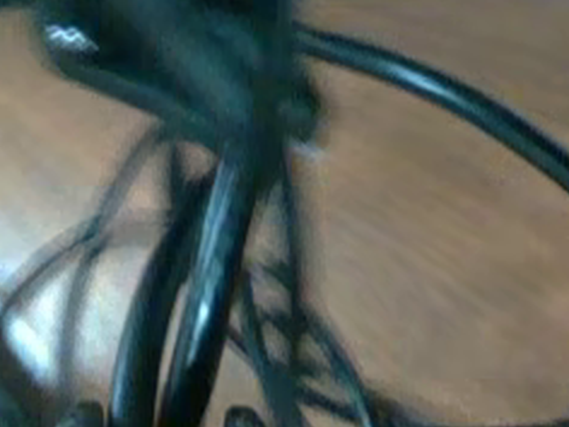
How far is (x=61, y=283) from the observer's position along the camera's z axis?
1.773 feet

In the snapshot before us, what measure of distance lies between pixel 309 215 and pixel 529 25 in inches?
7.05

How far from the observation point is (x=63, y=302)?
0.530 metres

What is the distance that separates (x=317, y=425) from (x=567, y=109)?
0.735ft

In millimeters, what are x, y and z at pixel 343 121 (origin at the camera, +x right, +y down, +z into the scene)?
(36, -60, 518)

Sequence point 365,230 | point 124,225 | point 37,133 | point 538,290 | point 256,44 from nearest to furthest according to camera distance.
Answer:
point 256,44 → point 538,290 → point 365,230 → point 124,225 → point 37,133

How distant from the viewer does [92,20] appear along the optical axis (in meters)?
0.179

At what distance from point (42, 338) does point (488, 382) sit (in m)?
0.287

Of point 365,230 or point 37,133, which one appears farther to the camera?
point 37,133

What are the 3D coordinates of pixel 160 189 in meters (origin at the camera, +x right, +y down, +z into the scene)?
(-0.089, -0.017, 0.551)

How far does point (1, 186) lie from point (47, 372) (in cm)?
18.4

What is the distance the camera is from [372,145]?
19.69 inches

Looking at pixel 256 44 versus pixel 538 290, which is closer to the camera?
pixel 256 44

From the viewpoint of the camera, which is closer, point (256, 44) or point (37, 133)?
point (256, 44)

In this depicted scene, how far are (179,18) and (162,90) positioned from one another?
0.023 metres

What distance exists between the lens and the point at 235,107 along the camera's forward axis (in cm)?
14.9

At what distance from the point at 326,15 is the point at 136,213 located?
20.0 centimetres

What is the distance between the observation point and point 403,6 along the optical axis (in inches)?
21.63

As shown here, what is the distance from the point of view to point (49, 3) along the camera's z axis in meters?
0.178

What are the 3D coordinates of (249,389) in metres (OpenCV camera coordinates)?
(-0.021, 0.097, 0.446)

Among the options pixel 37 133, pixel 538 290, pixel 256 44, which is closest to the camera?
pixel 256 44

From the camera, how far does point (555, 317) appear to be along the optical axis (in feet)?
1.342

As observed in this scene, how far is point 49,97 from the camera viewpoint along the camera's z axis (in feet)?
2.142
